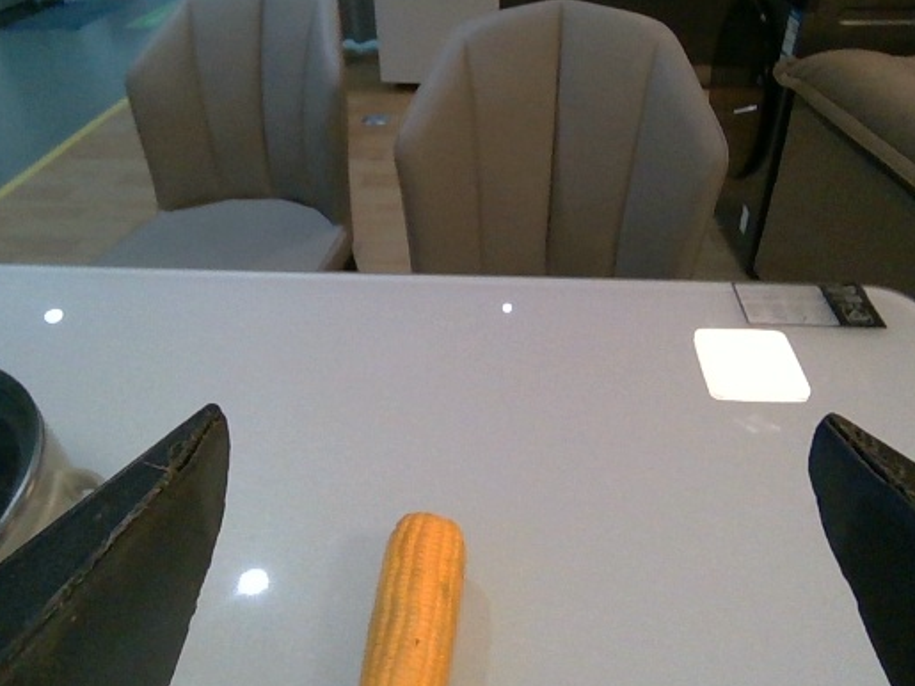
Input: Would a 120 mm advance of the TCP along its approach vector fall short of the corn? Write 1 for yes and 0 for no.
Output: 1
Input: Left of the end effector or right of it, where's the corn?
Output: left
Input: I'd like to know the vertical offset, gripper frame, from my fingers' line to the corn.
Output: down: 287 mm
